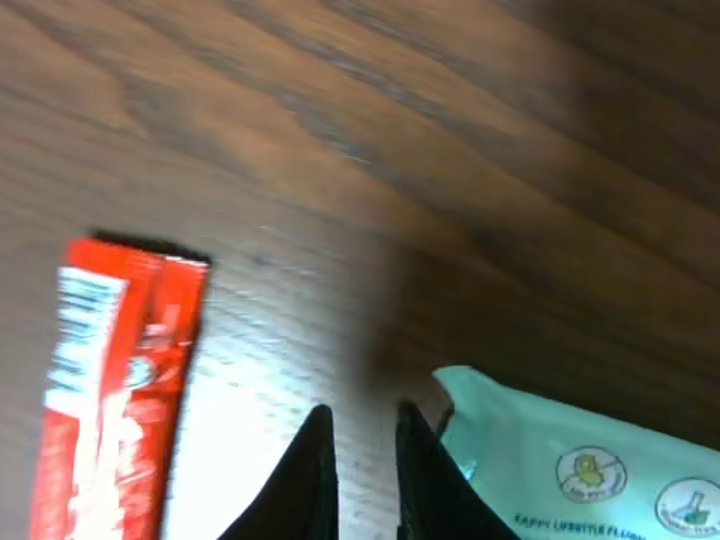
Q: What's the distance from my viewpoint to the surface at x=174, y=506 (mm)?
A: about 126 millimeters
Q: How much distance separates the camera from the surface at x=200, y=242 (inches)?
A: about 5 inches
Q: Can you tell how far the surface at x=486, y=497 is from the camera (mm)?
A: about 118 millimeters
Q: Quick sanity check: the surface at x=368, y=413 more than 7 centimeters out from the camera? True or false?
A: true
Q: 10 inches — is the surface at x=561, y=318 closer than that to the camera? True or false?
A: true
